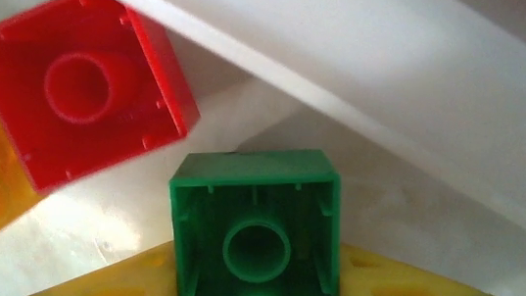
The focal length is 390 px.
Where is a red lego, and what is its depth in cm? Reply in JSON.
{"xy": [80, 75], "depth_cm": 7.3}
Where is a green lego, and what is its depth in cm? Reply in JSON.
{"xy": [257, 215], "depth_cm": 7.6}
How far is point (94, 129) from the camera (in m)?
0.077
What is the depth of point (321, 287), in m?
0.076
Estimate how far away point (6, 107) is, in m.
0.072
